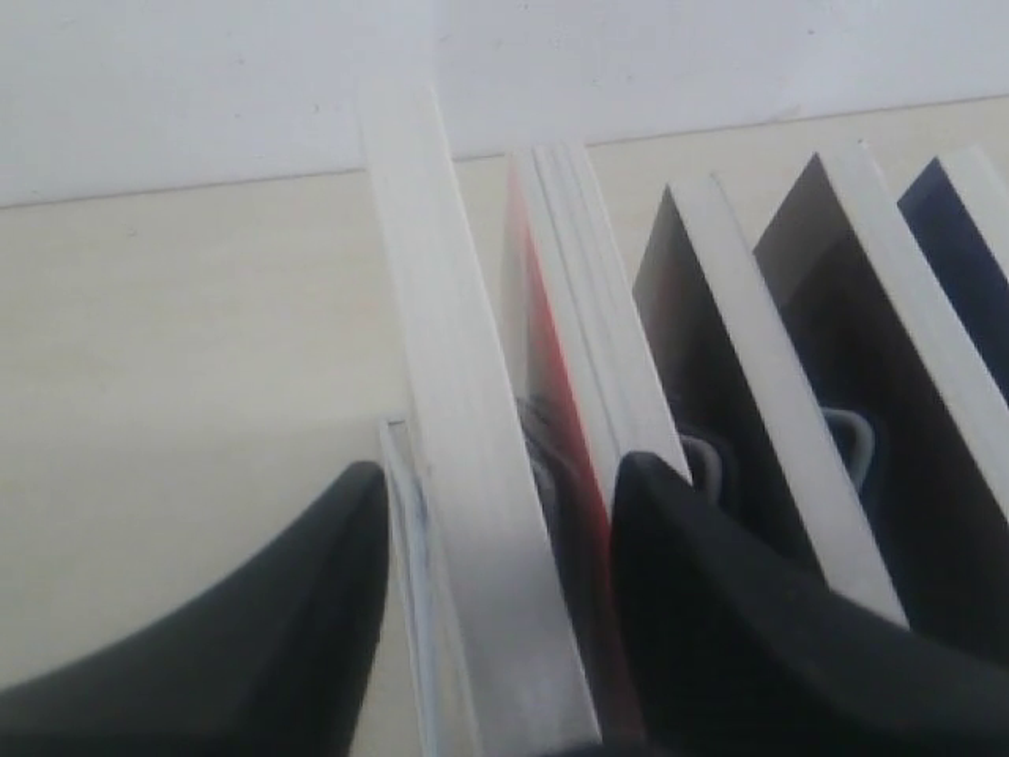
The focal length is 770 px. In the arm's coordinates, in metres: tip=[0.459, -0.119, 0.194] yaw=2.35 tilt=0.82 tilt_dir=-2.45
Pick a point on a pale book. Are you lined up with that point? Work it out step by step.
Pale book: at (459, 475)
Spot straight below the gripper: (507, 559)
Offset right in the image: about -0.008 m
Offset up in the image: about 0.013 m
Image right, in the arm's axes = (cos(yaw), sin(yaw)) = (cos(2.35), sin(2.35)) = (-0.703, 0.711)
Image up, in the arm's axes = (-sin(yaw), cos(yaw)) = (-0.711, -0.703)
Move = offset right * image right + offset up * image up = -0.008 * (-0.703, 0.711) + 0.013 * (-0.711, -0.703) = (-0.004, -0.015) m
New position = tip + move = (0.459, -0.119) + (-0.004, -0.015) = (0.455, -0.134) m
Length of the move = sqrt((-0.004)^2 + (-0.015)^2) = 0.016 m
Lined up (within 0.02 m)? 0.016 < 0.02, so yes
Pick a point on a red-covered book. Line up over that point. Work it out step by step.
Red-covered book: at (560, 410)
Spot straight below the gripper: (507, 559)
Offset right in the image: about 0.012 m
Offset up in the image: about 0.030 m
Image right, in the arm's axes = (cos(yaw), sin(yaw)) = (cos(2.35), sin(2.35)) = (-0.703, 0.711)
Image up, in the arm's axes = (-sin(yaw), cos(yaw)) = (-0.711, -0.703)
Move = offset right * image right + offset up * image up = 0.012 * (-0.703, 0.711) + 0.030 * (-0.711, -0.703) = (-0.030, -0.013) m
New position = tip + move = (0.459, -0.119) + (-0.030, -0.013) = (0.429, -0.132) m
Length of the move = sqrt((-0.030)^2 + (-0.013)^2) = 0.033 m
Lined up before the move (within 0.02 m)? 0.033 >= 0.02, so no
